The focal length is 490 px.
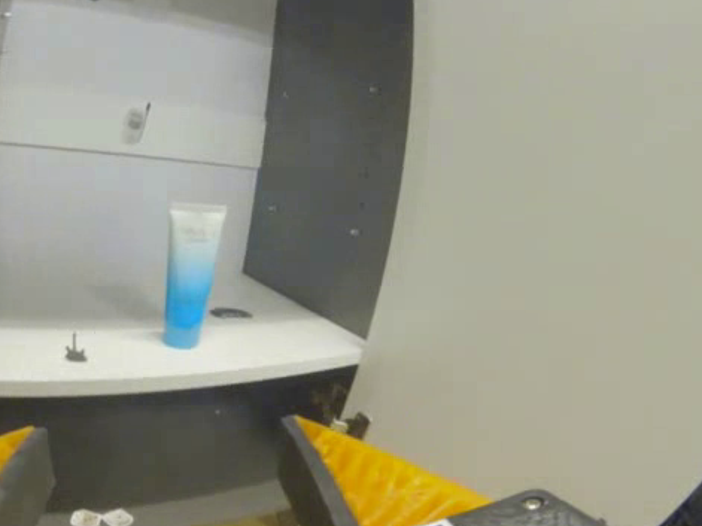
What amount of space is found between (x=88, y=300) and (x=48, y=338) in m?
0.11

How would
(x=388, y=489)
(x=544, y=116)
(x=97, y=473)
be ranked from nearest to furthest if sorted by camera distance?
1. (x=388, y=489)
2. (x=544, y=116)
3. (x=97, y=473)

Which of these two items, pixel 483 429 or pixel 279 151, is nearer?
pixel 483 429

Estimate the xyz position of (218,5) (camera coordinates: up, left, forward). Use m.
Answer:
(0.394, 0.152, 0.538)

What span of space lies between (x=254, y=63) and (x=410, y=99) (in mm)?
290

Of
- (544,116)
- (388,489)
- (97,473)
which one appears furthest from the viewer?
(97,473)

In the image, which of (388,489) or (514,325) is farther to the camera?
(514,325)

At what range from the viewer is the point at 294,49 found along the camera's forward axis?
558 mm

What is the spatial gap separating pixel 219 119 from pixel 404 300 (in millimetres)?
364

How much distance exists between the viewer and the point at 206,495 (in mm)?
483

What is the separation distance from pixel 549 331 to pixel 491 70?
0.727ft

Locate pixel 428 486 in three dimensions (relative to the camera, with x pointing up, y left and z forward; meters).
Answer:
(-0.068, -0.027, 0.119)

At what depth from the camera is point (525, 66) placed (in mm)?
320

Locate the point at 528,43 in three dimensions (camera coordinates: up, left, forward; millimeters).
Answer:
(173, -152, 314)

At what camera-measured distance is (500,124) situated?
0.35 metres

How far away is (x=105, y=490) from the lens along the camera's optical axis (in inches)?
17.15

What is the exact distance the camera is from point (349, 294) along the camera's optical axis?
19.89 inches

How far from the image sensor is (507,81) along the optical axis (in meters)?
0.34

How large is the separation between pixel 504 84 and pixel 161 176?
424mm

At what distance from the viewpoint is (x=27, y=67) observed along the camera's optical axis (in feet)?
1.32

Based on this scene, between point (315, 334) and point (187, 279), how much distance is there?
0.542ft

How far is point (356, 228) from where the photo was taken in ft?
1.63
